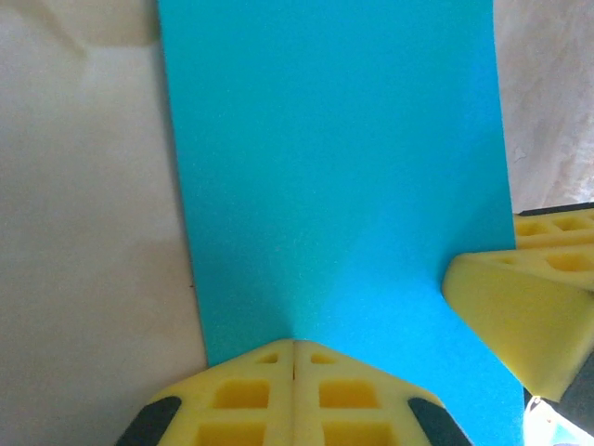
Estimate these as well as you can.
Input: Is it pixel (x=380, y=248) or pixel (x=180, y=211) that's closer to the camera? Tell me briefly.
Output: Pixel (x=180, y=211) is closest.
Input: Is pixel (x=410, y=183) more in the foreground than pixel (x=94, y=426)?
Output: No
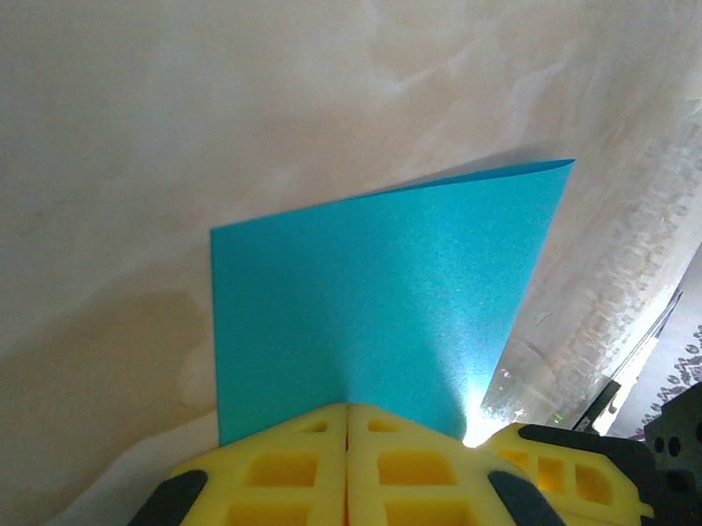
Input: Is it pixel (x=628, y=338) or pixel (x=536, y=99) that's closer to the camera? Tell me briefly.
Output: Pixel (x=536, y=99) is closest.
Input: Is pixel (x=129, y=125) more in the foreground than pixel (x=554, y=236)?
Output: Yes
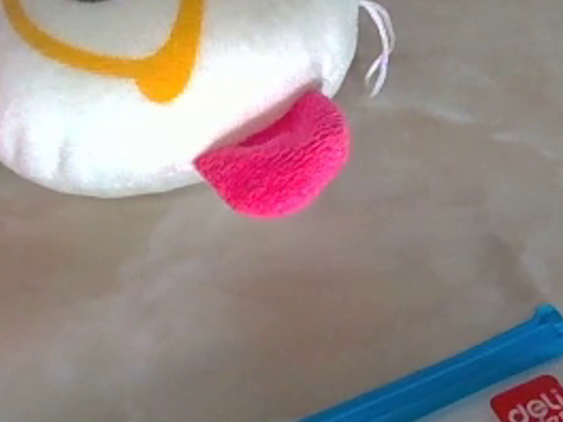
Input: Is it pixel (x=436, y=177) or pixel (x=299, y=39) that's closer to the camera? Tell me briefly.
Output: Pixel (x=299, y=39) is closest.
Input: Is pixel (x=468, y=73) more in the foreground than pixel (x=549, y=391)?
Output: No
